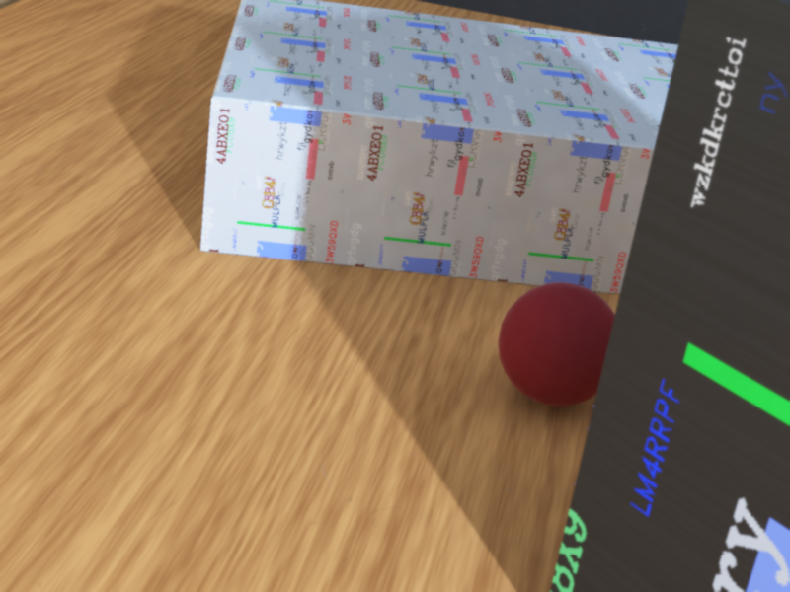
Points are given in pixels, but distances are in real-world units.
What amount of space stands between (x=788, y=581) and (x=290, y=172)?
0.880 feet

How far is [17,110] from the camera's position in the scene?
1.958ft

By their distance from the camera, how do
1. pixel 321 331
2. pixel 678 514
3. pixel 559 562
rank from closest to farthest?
pixel 678 514
pixel 559 562
pixel 321 331

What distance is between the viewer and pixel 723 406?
0.845 feet

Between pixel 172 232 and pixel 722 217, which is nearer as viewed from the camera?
pixel 722 217

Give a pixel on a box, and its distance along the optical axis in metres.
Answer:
[431, 144], 0.468 metres

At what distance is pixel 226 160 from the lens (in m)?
0.47

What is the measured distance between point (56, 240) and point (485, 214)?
16.1 cm

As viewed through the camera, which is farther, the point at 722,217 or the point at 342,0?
the point at 342,0

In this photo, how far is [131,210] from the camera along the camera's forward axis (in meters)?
0.51

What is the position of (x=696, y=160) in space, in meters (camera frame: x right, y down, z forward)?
(0.060, -0.027, 0.252)

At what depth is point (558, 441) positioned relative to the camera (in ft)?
1.30

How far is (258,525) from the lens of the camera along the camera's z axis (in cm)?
33.7

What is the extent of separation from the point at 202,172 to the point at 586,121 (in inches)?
6.77

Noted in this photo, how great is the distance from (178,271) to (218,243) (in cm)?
2.4

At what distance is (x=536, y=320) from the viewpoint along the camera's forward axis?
39.5 cm

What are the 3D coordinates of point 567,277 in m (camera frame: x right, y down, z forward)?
(0.067, -0.007, 0.495)

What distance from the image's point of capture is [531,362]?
1.295 ft
